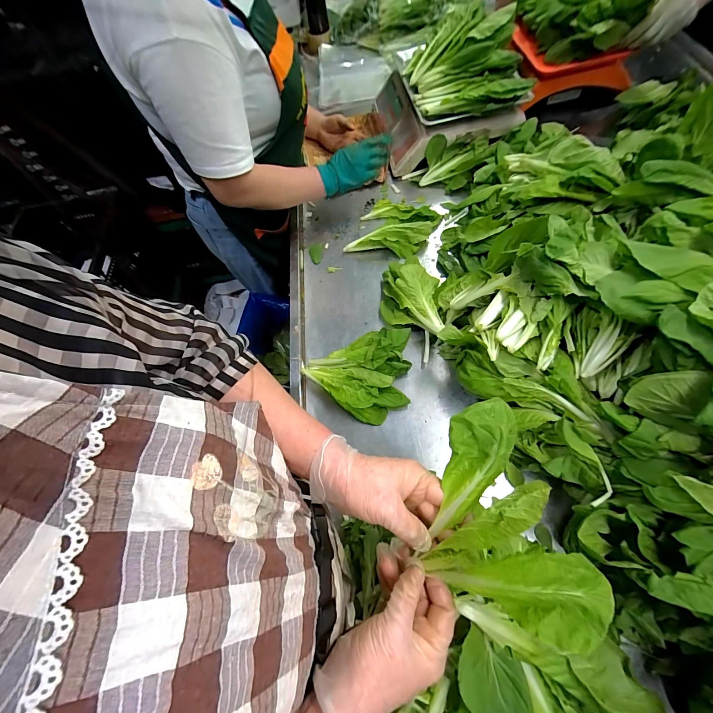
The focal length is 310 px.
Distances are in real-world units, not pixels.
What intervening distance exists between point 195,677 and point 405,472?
0.669 feet

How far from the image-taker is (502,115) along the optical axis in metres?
0.668

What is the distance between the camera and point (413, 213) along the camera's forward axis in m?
0.700

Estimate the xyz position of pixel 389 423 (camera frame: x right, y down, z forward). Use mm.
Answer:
(56, 116, 534)

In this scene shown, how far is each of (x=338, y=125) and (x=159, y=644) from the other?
3.475 ft

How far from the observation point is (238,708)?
0.576ft

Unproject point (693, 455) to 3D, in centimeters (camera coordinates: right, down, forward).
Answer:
(34.8, 10.3, 31.9)

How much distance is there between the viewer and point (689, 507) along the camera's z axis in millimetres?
287

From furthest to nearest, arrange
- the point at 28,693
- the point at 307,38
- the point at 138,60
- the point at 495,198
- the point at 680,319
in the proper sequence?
1. the point at 307,38
2. the point at 495,198
3. the point at 138,60
4. the point at 680,319
5. the point at 28,693

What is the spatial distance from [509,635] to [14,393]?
445 mm

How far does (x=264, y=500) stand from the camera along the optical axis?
0.237 m

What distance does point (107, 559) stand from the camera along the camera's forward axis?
146mm

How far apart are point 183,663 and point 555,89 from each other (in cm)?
109.6

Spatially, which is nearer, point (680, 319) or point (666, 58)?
point (680, 319)

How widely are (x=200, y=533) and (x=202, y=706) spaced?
7.8 cm

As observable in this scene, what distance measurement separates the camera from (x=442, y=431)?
1.670 ft

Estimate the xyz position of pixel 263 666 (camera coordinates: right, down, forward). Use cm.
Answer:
(-6.0, 20.0, 19.9)

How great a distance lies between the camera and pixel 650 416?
325mm

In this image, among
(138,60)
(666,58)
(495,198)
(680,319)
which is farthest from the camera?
(666,58)

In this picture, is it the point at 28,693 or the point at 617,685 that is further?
the point at 617,685

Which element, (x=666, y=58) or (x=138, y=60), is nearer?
(x=138, y=60)

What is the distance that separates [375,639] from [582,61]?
1.059 m

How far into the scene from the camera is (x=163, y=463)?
17.7cm
